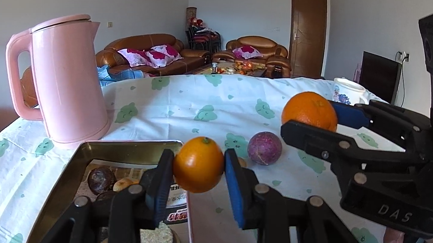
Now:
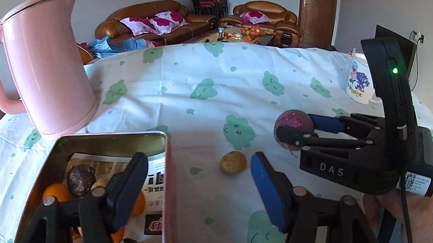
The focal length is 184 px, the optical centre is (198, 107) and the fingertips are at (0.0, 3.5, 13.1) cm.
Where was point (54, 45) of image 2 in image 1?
[80, 62]
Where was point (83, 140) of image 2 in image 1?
[105, 146]
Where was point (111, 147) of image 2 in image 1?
[130, 155]
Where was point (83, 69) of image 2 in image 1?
[100, 88]
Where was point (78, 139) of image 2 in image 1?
[100, 146]
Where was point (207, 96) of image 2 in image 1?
[208, 119]
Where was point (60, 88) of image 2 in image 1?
[81, 102]
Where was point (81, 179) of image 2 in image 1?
[105, 177]
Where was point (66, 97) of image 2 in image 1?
[86, 111]
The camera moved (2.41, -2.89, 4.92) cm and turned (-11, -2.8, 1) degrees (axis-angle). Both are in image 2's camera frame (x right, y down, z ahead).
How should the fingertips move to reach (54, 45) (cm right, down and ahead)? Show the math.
In image 1: (80, 62)
Lens distortion: too large to triangulate
Depth ≈ 19.5 cm
Right of the camera ≈ -21.0 cm
Down from the camera ≈ -9.1 cm
From the fingertips = (right, down, depth) - fingertips = (-21.0, -9.1, 19.5) - (0.0, 3.5, 13.1) = (-21.0, -12.6, 6.4) cm
Between the fingers? no
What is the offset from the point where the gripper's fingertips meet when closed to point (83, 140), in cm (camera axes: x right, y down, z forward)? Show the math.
In image 1: (105, 146)
Lens distortion: too large to triangulate
Depth ≈ 19.3 cm
Right of the camera ≈ -14.4 cm
Down from the camera ≈ 4.0 cm
From the fingertips = (right, down, depth) - fingertips = (-14.4, 4.0, 19.3) - (0.0, 3.5, 13.1) = (-14.4, 0.5, 6.2) cm
Between the fingers? no
